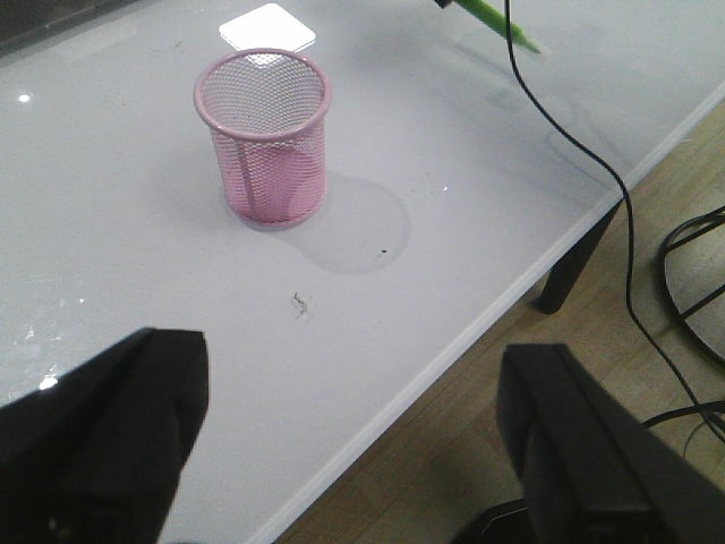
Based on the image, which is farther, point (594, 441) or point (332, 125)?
point (332, 125)

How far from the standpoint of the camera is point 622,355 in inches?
47.69

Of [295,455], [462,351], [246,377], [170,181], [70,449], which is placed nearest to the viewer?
[70,449]

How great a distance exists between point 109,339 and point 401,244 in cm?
21.5

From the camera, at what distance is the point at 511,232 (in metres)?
0.435

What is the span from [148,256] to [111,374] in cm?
34.1

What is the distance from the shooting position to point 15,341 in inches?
14.50

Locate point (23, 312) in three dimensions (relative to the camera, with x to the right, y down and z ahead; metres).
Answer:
(-0.231, 0.044, 0.380)

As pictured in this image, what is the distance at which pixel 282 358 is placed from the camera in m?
0.369

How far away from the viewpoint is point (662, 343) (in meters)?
1.232

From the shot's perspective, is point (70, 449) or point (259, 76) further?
point (259, 76)

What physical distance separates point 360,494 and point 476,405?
283 millimetres

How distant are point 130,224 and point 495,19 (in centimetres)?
37.4

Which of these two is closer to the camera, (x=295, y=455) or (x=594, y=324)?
(x=295, y=455)

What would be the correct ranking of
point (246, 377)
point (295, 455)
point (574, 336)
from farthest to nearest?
point (574, 336) → point (246, 377) → point (295, 455)

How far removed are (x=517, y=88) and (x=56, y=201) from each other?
1.351ft

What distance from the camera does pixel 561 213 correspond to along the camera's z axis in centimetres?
44.8

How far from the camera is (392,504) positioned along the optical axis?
1.002 meters

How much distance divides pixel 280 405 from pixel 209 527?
3.03 inches

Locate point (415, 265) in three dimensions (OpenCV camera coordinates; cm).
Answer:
(3.9, 1.4, 41.5)

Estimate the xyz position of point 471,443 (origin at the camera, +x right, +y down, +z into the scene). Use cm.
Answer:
(20.7, 37.7, 106.8)

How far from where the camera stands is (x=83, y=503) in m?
0.071

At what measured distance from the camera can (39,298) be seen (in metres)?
0.386
